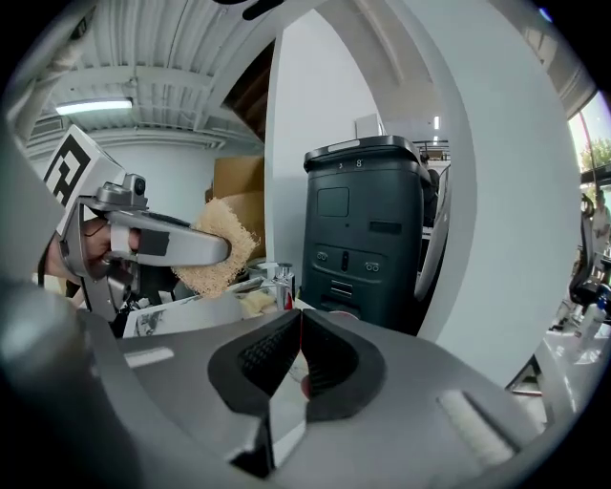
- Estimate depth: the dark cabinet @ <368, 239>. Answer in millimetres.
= 517
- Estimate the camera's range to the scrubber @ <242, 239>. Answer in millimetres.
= 136
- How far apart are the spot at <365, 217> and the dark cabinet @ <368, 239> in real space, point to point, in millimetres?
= 84
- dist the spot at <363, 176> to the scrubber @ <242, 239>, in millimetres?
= 521
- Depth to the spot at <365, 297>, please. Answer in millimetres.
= 541
